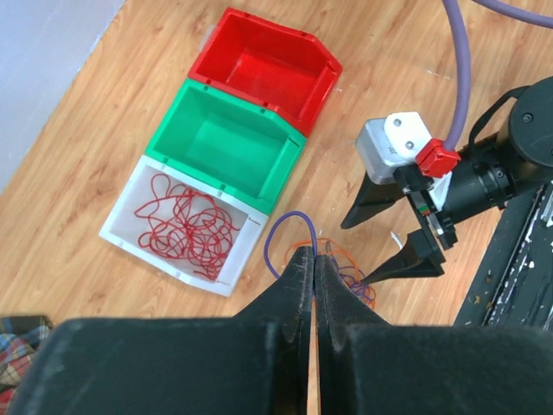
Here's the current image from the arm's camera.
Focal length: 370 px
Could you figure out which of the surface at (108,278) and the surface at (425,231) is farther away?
the surface at (108,278)
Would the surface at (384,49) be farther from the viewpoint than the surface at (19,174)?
no
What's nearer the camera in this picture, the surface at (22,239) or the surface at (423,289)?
the surface at (423,289)
